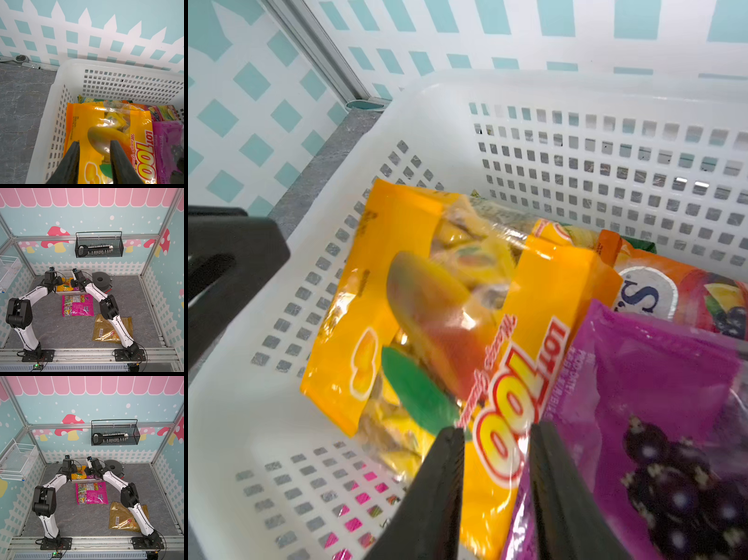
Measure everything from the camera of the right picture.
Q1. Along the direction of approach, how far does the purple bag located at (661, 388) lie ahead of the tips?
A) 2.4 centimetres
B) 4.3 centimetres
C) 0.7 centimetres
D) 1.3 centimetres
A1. A)

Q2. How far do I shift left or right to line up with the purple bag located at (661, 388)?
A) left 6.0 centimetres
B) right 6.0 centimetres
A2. B)

